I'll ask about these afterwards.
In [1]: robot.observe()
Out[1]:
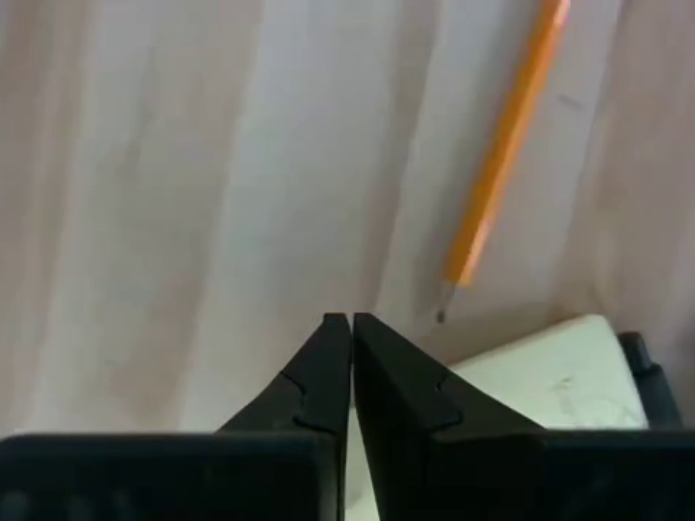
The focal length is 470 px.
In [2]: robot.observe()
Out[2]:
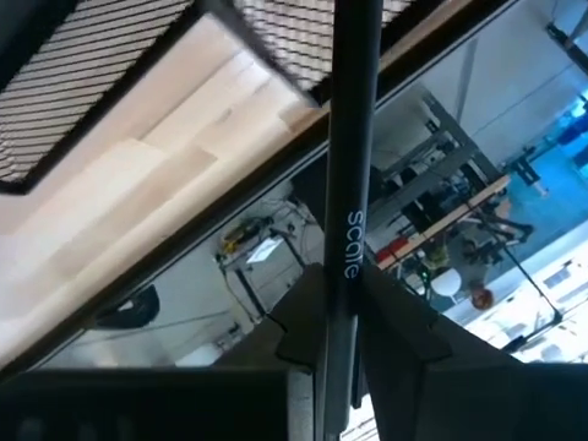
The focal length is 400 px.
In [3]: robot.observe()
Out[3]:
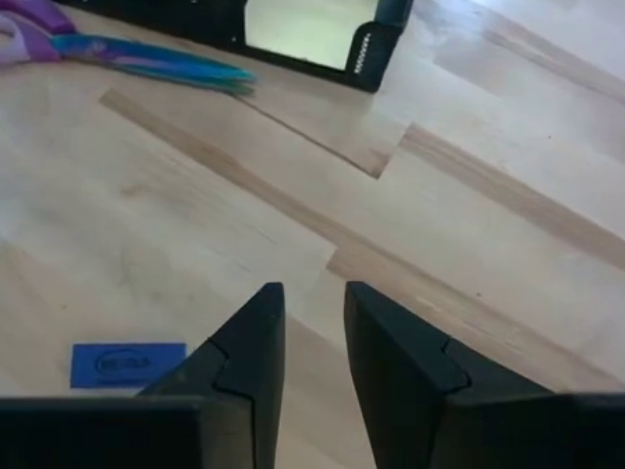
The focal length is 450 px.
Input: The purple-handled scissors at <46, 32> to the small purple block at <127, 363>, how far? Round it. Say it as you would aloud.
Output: Twenty centimetres
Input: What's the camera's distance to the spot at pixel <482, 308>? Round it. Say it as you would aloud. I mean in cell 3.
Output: Twenty-four centimetres
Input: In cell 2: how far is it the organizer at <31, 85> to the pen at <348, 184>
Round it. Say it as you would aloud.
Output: Sixteen centimetres
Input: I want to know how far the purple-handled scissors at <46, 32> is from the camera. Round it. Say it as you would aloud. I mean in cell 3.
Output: Twenty-five centimetres
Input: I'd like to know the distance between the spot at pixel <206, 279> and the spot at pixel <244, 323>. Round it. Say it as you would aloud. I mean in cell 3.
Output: Fifteen centimetres
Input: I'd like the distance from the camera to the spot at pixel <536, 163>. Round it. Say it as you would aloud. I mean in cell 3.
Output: Twenty-seven centimetres
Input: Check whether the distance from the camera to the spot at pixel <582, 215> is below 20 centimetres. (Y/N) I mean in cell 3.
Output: N
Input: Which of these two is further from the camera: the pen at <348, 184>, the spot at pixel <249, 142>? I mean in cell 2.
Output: The spot at pixel <249, 142>
